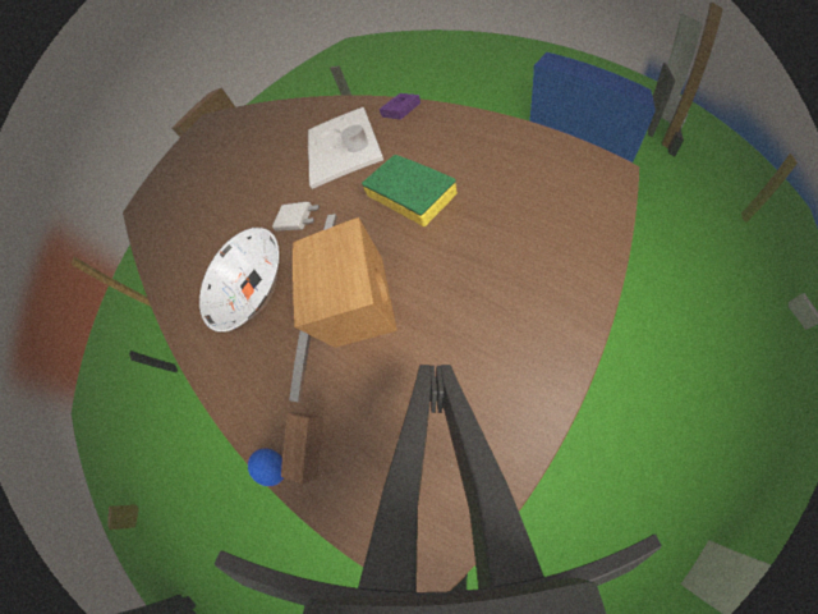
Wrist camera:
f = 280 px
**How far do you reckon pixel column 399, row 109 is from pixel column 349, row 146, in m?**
0.116 m

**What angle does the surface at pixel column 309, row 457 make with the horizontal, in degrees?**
88 deg

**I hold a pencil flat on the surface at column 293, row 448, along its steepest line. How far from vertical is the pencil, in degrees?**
90 deg

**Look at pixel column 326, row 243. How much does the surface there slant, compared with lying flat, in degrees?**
0 deg

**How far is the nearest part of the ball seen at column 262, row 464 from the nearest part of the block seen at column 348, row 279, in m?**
0.124 m

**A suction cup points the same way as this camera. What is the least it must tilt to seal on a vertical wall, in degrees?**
66 deg

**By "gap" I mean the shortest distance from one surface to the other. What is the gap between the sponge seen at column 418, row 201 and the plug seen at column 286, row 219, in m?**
0.067 m

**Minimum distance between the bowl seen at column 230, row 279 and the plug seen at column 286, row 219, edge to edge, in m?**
0.034 m

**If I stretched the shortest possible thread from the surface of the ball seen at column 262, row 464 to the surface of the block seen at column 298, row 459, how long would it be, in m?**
0.005 m

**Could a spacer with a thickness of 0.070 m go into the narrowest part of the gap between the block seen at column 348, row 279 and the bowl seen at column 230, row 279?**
no

